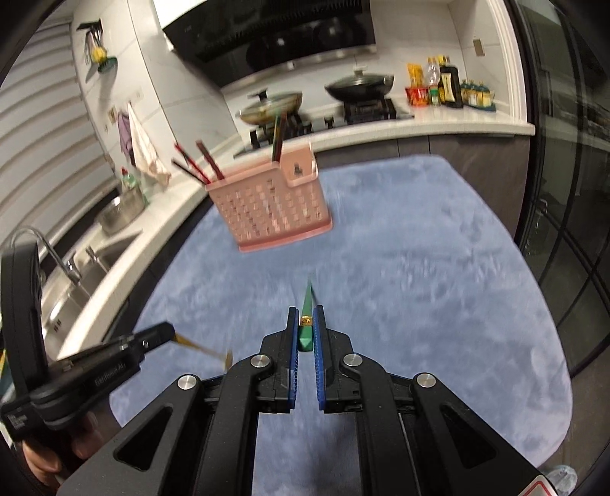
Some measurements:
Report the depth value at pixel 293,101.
The camera is 0.875m from pixel 293,101.
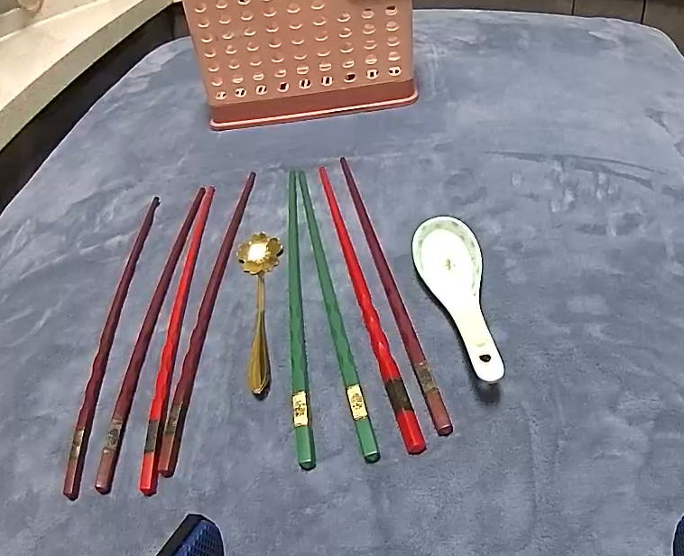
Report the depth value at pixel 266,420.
The camera is 0.269m from pixel 266,420.
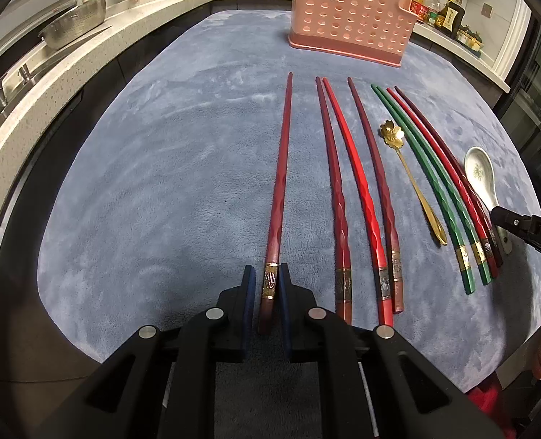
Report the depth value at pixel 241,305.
The camera is 0.082m from pixel 241,305.
